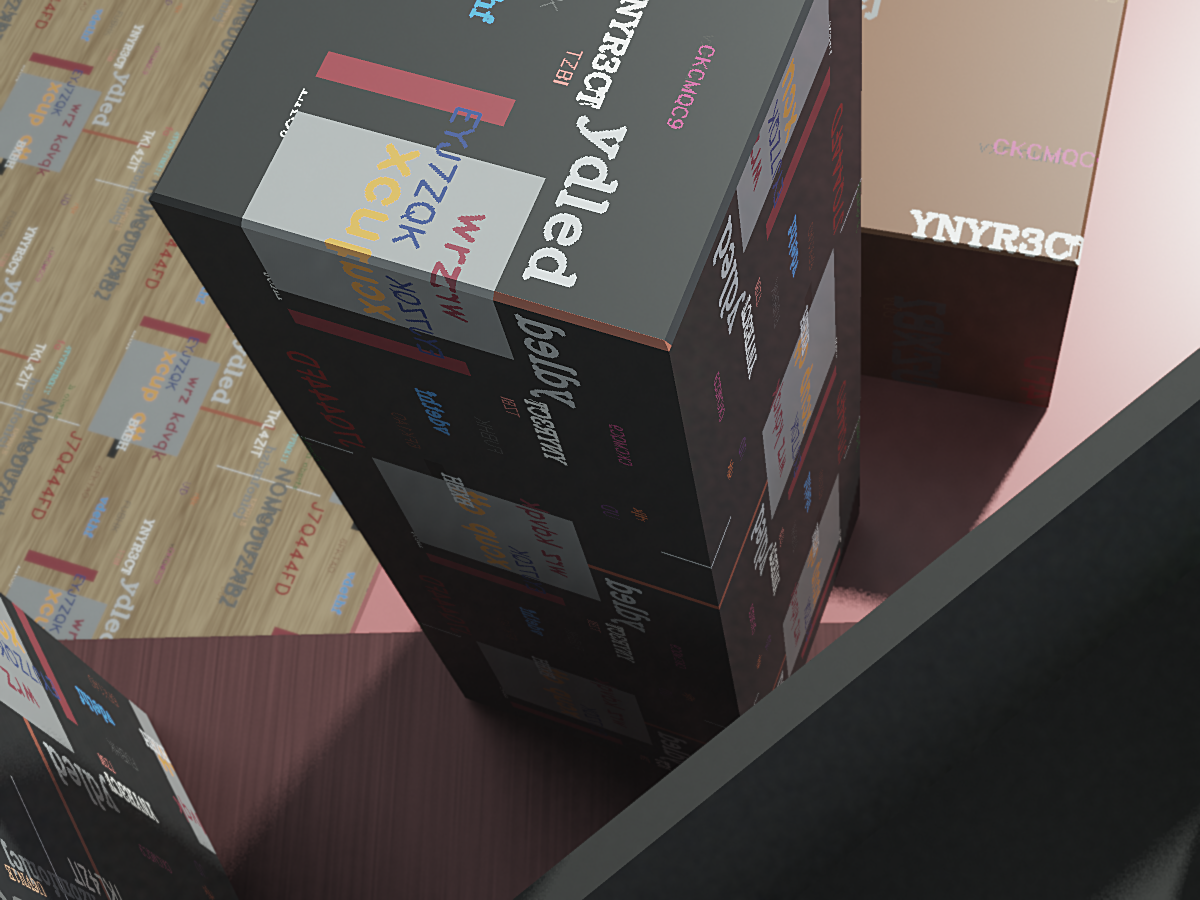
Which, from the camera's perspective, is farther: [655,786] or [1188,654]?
[1188,654]

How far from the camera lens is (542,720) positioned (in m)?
0.410

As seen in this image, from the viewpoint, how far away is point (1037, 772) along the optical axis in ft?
1.294

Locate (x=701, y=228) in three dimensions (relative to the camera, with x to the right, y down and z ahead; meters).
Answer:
(0.012, -0.026, 0.219)

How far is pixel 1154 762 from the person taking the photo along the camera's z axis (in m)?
0.392

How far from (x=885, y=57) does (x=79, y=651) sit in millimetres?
224

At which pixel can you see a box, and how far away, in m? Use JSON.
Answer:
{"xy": [558, 326], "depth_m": 0.219}

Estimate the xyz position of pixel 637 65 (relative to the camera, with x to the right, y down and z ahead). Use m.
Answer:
(0.005, -0.047, 0.229)

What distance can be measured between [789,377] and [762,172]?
6.4 cm

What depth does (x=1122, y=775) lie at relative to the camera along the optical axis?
392 millimetres

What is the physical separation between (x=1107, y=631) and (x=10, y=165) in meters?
1.416

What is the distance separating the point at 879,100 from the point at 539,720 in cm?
15.0

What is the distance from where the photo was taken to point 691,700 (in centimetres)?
34.8

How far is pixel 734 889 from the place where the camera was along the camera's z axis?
1.127ft

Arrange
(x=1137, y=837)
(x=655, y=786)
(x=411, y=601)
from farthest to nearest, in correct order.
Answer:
(x=1137, y=837), (x=411, y=601), (x=655, y=786)

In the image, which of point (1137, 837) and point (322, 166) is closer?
point (322, 166)

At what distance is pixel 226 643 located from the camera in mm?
432

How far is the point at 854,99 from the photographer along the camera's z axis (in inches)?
10.82
